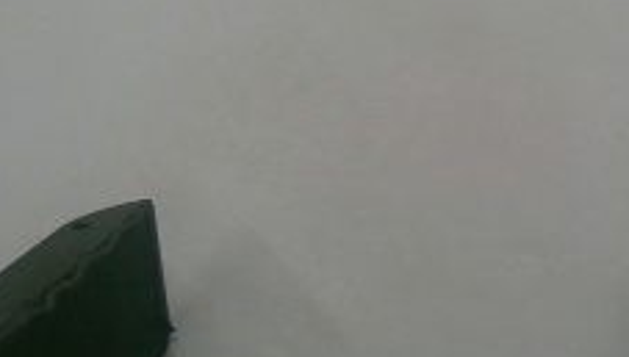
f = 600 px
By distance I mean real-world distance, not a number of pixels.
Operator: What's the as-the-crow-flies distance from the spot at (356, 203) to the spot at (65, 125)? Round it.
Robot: 2 inches
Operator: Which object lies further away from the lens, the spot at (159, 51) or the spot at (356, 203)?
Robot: the spot at (159, 51)
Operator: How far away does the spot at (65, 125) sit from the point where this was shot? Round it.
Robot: 5 inches
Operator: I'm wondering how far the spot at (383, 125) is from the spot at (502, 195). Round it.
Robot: 1 inch
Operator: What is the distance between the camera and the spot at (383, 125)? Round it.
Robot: 5 inches
